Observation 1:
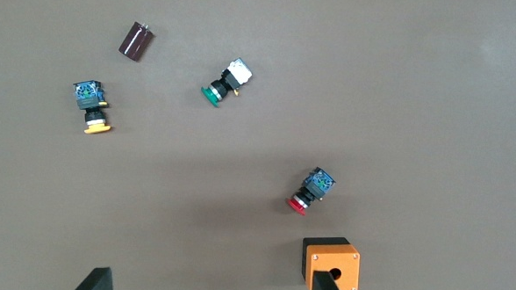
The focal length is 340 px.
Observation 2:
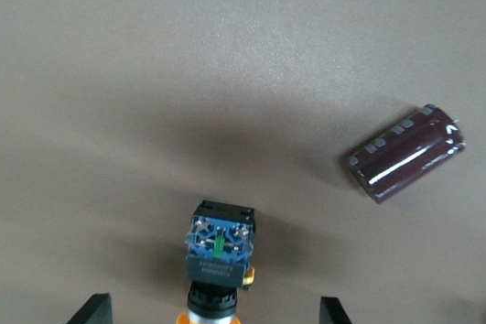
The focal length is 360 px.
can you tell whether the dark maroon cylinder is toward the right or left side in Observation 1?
left
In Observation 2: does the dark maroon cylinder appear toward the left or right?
right
